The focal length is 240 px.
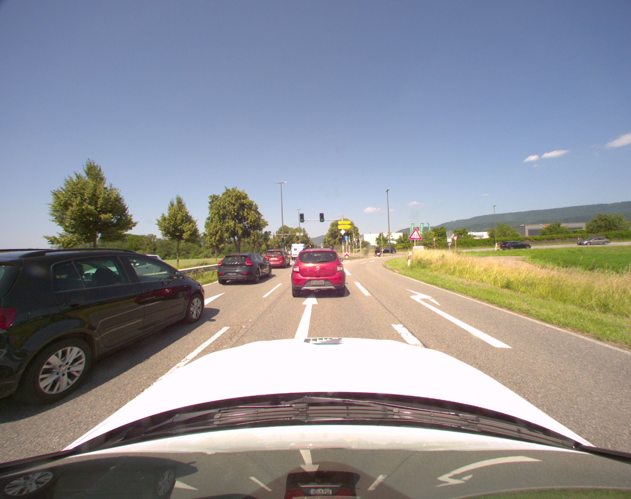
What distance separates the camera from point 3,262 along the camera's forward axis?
7.82 ft

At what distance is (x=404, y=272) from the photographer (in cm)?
1338

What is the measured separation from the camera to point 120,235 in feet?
73.9

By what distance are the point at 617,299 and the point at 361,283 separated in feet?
23.0

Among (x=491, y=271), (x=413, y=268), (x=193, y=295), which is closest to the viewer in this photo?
(x=193, y=295)

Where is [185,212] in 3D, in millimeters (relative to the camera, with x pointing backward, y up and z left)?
(-33741, 5041, 19277)

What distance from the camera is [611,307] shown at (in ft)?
18.0

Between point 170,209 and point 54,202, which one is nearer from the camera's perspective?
point 54,202

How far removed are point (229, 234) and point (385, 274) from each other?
47.2 meters

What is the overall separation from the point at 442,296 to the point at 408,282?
304 cm

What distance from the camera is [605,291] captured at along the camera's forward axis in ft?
20.0

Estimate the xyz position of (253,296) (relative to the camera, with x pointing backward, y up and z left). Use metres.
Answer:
(-7.82, -1.57, 2.20)

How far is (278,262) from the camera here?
18.5 meters

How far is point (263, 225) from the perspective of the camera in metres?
57.5

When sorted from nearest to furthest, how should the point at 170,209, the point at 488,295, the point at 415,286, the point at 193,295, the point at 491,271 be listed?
the point at 193,295, the point at 488,295, the point at 415,286, the point at 491,271, the point at 170,209

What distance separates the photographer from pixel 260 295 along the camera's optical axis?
7835mm

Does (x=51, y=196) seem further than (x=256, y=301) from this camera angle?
Yes

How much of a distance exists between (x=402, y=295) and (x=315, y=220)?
3081 centimetres

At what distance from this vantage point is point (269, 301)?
274 inches

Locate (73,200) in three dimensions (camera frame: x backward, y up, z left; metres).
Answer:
(-20.93, 4.17, 21.85)

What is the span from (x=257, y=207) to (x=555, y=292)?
5634cm

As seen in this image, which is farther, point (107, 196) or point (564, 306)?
point (107, 196)

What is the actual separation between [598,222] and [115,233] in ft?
307
